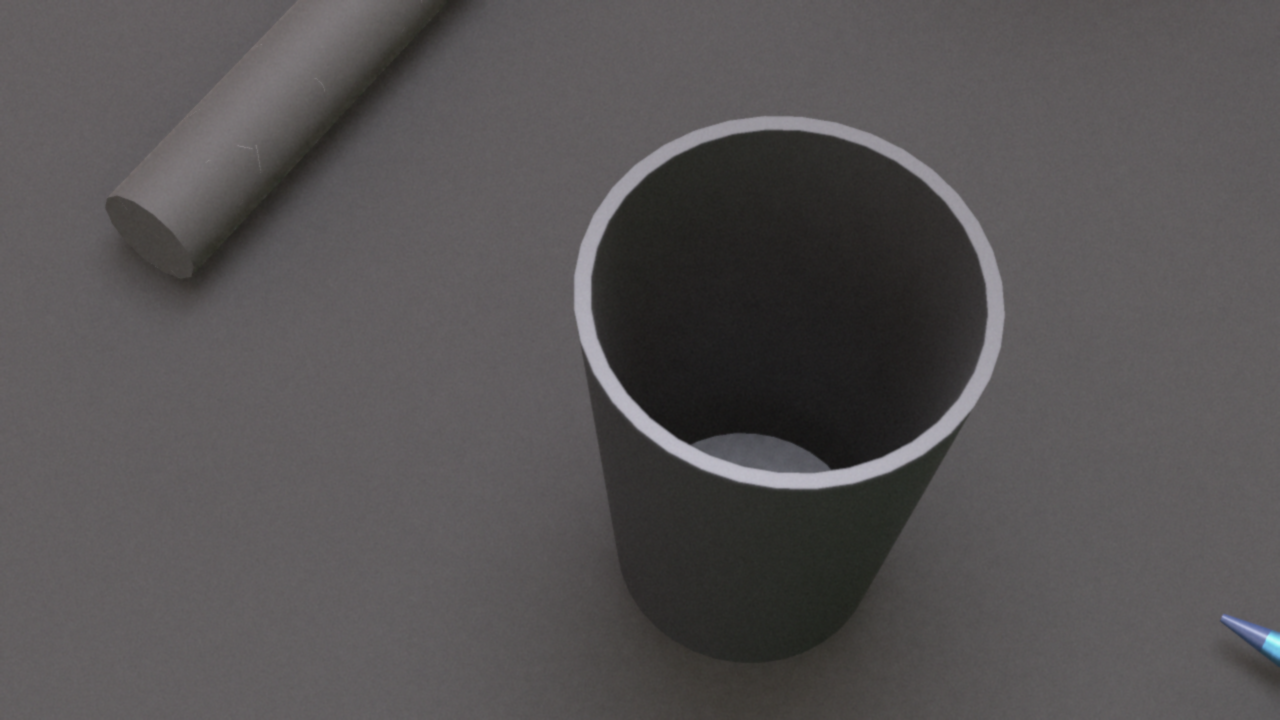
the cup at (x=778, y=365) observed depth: 0.615 m.
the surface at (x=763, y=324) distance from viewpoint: 0.604 m.
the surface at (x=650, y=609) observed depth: 0.610 m.
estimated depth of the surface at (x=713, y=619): 0.591 m.
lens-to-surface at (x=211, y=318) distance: 0.649 m.
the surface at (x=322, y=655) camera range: 0.611 m.
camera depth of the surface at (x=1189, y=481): 0.640 m.
